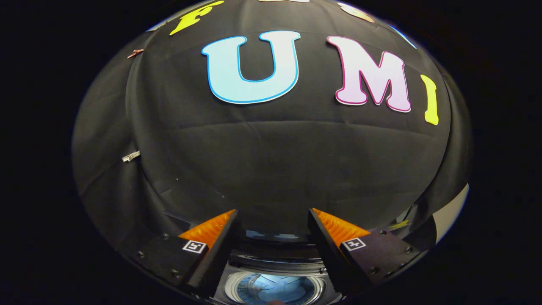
[request] Is the spot at (170,157) at a shallower depth than the spot at (220,68)? Return a boolean.
[reply] false
[request] Determine whether the spot at (173,207) is located at a distance greater than 100 centimeters from the camera. Return a boolean.
[reply] false
[request] What is the depth separation between the spot at (284,111) and the spot at (275,151), the farther of the two?
[reply] 5.9 centimeters
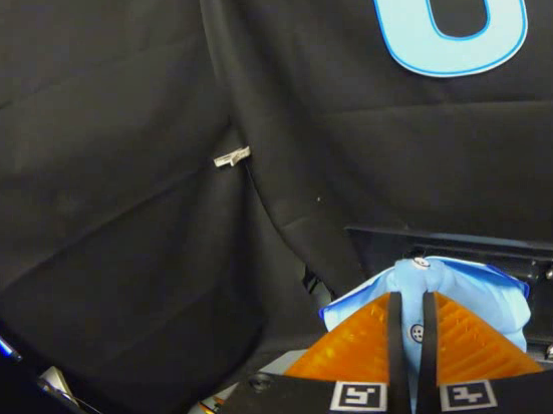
[request] Is the spot at (308,61) at a shallower depth than the spot at (442,355)? Return a boolean.
[reply] false
[request] Determine whether the spot at (318,30) is located at a distance greater than 100 centimeters from the camera. Return a boolean.
[reply] false
[request] What is the depth separation between the spot at (342,21) and the spot at (232,194), the farther of the two?
[reply] 36.8 centimeters
